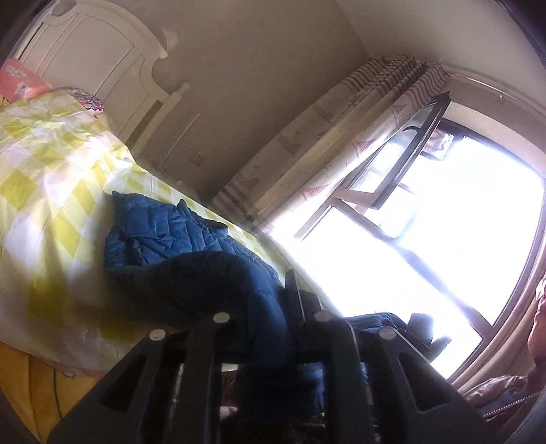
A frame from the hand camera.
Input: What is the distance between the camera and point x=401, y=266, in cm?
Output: 95.9
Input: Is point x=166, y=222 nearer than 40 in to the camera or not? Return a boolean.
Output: true
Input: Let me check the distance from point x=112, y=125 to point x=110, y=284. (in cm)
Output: 116.7
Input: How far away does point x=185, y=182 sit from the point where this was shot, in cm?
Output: 141.3
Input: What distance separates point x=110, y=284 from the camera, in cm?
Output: 21.5
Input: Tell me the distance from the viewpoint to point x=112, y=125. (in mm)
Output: 858
